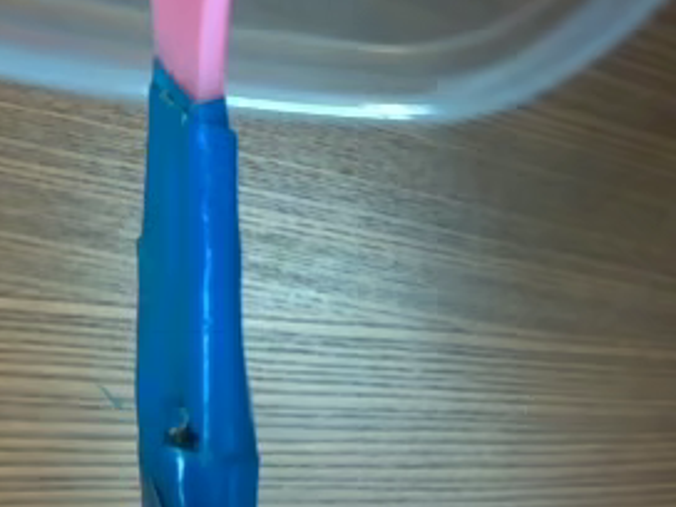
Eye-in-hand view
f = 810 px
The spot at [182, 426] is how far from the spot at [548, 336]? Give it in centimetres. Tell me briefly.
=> Taking depth into account, the spot at [548, 336] and the spot at [182, 426] are 25.6cm apart.
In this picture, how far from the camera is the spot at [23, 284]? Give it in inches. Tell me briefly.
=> The spot at [23, 284] lies at roughly 8.3in from the camera.
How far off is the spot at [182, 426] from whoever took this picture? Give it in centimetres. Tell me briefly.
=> The camera sees the spot at [182, 426] at a depth of 6.9cm.
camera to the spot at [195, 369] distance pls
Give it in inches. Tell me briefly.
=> The depth of the spot at [195, 369] is 2.7in.
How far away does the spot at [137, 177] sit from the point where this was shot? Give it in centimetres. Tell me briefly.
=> From the viewpoint of this photo, the spot at [137, 177] is 20.4cm away.
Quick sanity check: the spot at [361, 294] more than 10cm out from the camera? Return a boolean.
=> true
